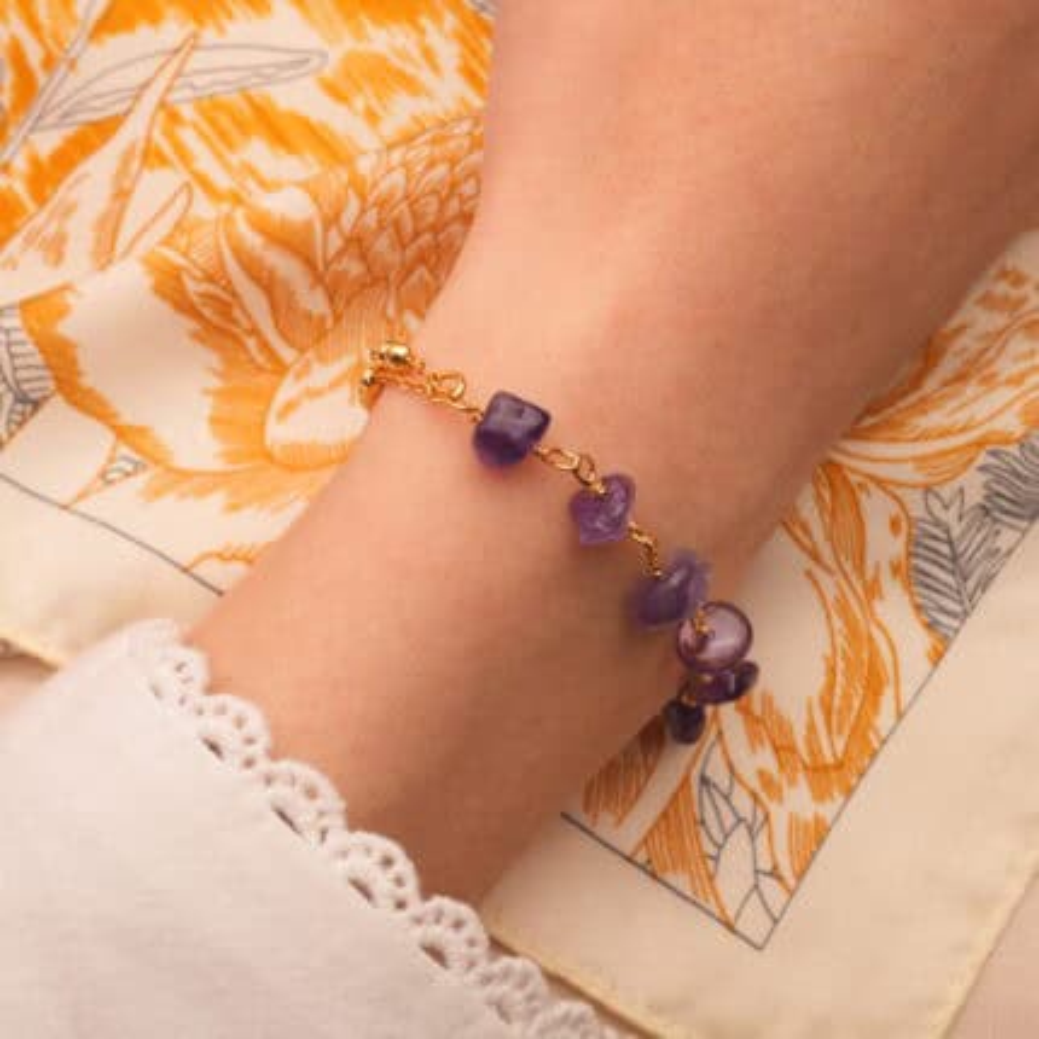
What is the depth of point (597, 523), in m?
0.230
